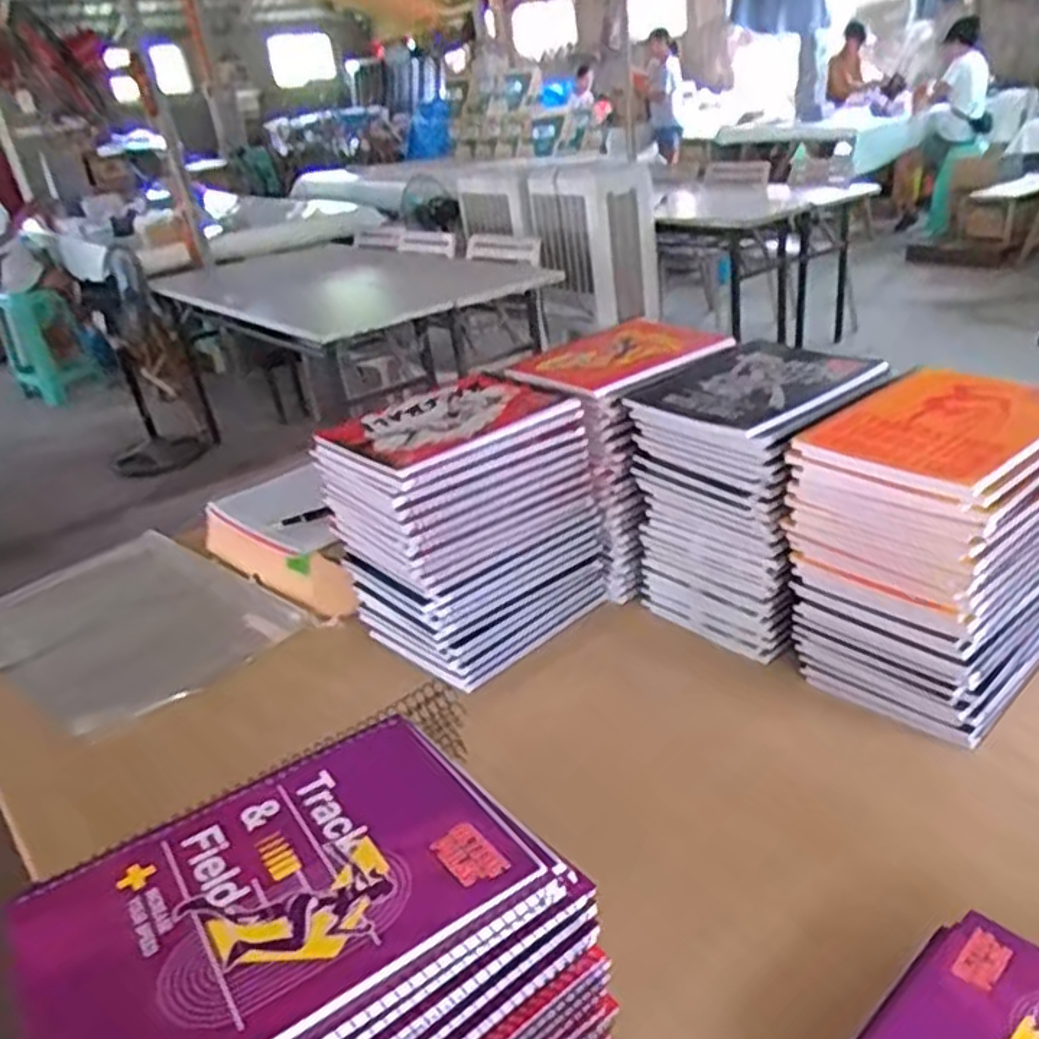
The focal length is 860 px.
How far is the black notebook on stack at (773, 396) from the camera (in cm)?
82.1
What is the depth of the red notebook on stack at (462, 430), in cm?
81.4
